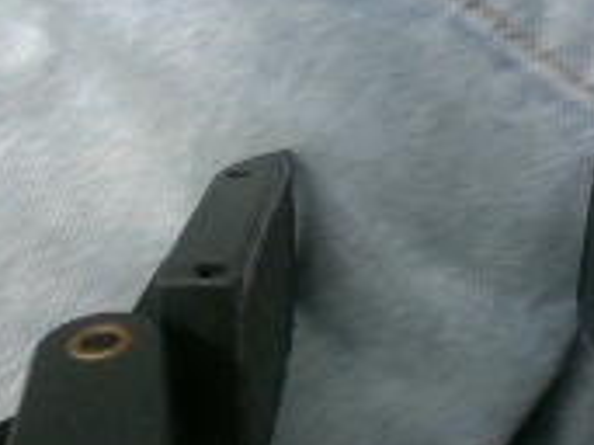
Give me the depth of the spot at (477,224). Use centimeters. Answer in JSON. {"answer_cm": 11.4}
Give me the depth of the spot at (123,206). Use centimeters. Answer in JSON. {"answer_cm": 12.5}
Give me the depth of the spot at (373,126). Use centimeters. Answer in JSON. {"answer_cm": 12.2}
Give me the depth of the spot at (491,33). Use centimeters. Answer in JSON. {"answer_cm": 11.4}
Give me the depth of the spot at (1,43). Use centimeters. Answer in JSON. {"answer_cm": 13.9}
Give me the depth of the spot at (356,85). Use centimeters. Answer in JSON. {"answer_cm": 12.2}
